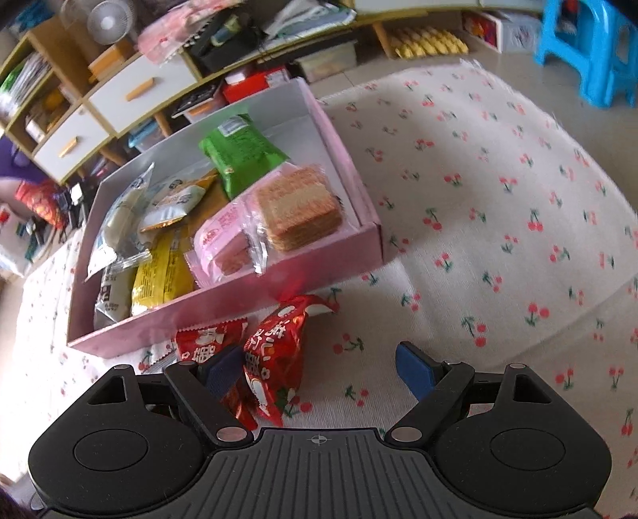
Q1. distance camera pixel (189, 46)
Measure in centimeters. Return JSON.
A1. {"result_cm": 63.6}

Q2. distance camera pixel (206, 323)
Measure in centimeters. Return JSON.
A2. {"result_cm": 18.6}

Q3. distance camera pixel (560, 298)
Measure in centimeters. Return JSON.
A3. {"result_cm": 13.6}

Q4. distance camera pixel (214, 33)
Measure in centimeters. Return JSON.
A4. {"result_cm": 60.5}

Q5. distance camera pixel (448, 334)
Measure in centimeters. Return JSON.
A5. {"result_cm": 15.1}

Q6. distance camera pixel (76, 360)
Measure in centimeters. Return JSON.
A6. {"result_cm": 21.9}

